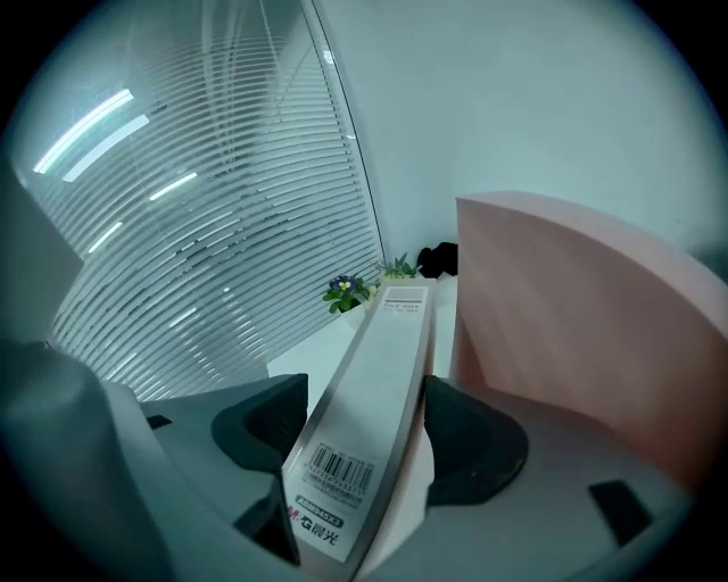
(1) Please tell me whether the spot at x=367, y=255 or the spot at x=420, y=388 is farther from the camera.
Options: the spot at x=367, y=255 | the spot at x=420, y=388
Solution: the spot at x=367, y=255
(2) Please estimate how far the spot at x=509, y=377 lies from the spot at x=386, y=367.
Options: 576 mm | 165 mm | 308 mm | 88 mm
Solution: 88 mm
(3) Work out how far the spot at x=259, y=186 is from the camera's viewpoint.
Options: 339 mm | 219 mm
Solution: 339 mm
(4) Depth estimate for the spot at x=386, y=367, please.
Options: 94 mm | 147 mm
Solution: 94 mm
